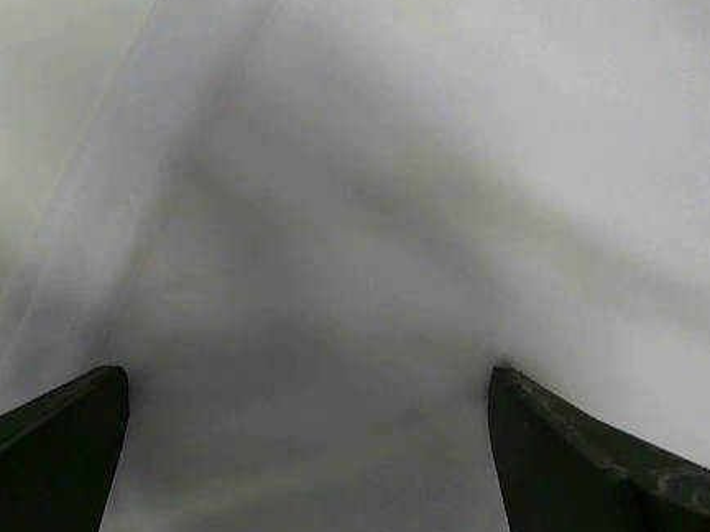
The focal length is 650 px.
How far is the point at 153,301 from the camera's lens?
14.5 cm

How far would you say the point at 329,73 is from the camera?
13.7 centimetres

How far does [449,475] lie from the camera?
15.6 centimetres

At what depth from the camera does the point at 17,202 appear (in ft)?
0.459

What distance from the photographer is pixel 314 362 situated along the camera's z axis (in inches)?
5.88

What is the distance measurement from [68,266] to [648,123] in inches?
5.14

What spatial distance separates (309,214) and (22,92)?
6.6 cm

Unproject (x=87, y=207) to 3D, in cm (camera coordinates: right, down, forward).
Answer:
(-5.9, -1.3, 14.1)

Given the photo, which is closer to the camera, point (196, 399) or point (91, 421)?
point (91, 421)

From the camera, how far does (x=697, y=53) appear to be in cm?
13.9

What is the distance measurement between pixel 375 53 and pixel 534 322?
0.227 feet

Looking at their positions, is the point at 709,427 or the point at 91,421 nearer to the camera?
the point at 91,421

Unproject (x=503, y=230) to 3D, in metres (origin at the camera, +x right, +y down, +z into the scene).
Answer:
(0.033, -0.008, 0.145)

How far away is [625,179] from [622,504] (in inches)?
3.30

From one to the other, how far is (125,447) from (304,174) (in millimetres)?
79

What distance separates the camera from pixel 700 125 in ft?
0.466

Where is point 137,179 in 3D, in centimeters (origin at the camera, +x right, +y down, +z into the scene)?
(-4.7, -1.9, 14.0)

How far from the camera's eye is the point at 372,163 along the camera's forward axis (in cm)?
14.1

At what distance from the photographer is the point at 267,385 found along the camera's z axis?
0.492 feet

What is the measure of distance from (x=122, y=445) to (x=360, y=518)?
0.202 ft

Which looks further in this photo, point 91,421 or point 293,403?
point 293,403
